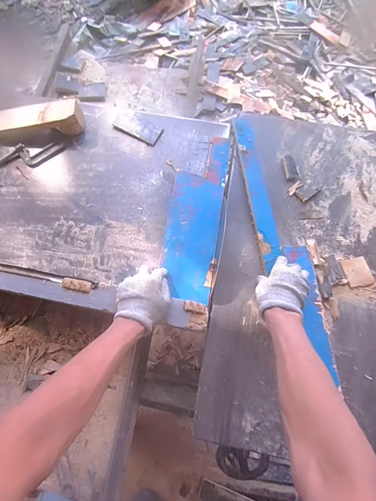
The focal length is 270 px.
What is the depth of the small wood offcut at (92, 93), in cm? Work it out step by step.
Opposite edges: (78, 92), (106, 92)
Real size: about 9.3 cm
Apparent size = 106 - 78 = 28 px
Depth = focal length * real size / apparent size = 270 * 9.3 / 28 = 89.7 cm
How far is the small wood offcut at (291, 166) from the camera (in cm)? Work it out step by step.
Opposite edges: (287, 154), (293, 181)
Real size: about 7.1 cm
Apparent size = sqrt((293 - 287)^2 + (181 - 154)^2) = 28 px
Depth = focal length * real size / apparent size = 270 * 7.1 / 28 = 68.5 cm
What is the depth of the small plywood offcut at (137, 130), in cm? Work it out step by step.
Opposite edges: (117, 114), (161, 135)
Real size: about 13.6 cm
Apparent size = sqrt((161 - 117)^2 + (135 - 114)^2) = 49 px
Depth = focal length * real size / apparent size = 270 * 13.6 / 49 = 74.9 cm
